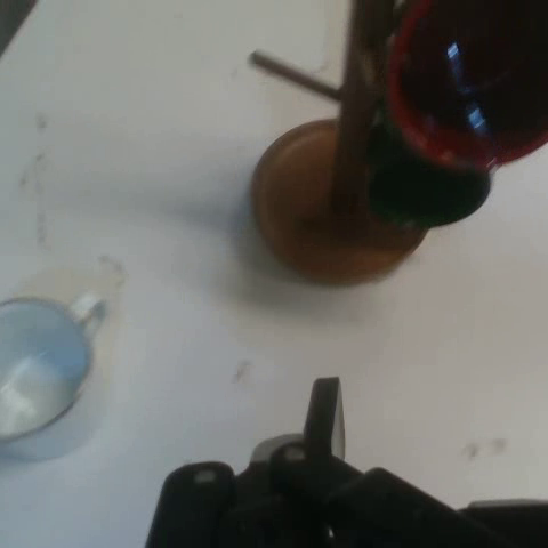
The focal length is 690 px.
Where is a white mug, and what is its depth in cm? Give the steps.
Location: (51, 396)
Endpoints: (53, 301), (53, 457)
Size in the image = 457 − 301 = 156 px
True size ≈ 10.6 cm
Depth = focal length × true size / size in the image = 690 × 10.6 / 156 = 46.9 cm
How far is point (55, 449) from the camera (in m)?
0.451
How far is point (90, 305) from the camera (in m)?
0.502
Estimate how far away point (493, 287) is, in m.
0.561
